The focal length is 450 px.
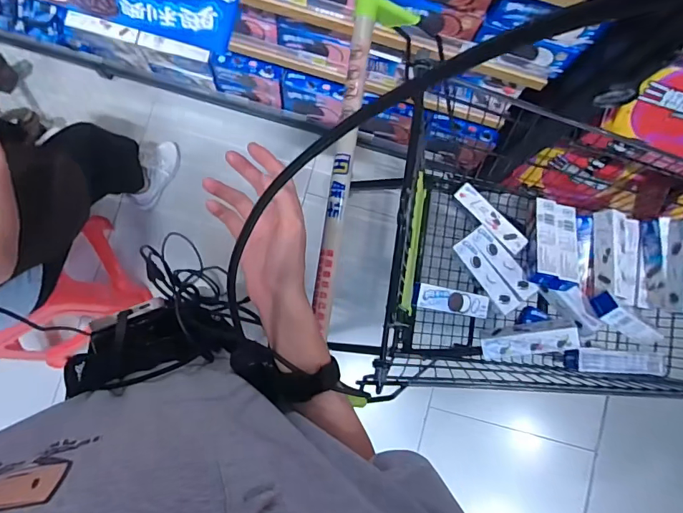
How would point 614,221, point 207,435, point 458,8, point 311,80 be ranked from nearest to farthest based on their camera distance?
point 207,435, point 458,8, point 614,221, point 311,80

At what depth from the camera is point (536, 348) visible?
3.526 feet

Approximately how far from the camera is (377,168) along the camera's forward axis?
156.1 cm

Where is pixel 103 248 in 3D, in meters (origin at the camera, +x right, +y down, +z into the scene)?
(-0.738, -0.025, 1.371)

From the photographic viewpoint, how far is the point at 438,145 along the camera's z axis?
1455 millimetres

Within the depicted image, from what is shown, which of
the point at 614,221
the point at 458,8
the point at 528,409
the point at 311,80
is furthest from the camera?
the point at 528,409

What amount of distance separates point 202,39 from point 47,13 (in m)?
1.46

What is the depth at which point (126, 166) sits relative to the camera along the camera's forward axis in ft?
4.16

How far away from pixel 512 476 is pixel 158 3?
76.69 inches

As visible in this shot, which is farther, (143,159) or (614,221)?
(143,159)

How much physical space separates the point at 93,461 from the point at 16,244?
72.7cm

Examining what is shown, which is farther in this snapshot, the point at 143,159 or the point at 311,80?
the point at 143,159

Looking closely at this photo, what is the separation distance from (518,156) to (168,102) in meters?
1.18

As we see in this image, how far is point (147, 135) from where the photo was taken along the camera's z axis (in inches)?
61.10

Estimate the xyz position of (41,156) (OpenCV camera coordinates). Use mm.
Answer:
(-657, -219, 971)

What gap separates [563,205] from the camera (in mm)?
1160

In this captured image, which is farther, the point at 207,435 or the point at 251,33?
the point at 251,33

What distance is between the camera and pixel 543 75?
1.07 m

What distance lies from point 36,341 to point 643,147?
176.4 cm

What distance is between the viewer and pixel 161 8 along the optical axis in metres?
0.35

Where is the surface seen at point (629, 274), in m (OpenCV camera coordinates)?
(0.698, 0.043, 1.106)

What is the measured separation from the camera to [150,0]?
34.7cm

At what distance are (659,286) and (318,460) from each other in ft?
3.54
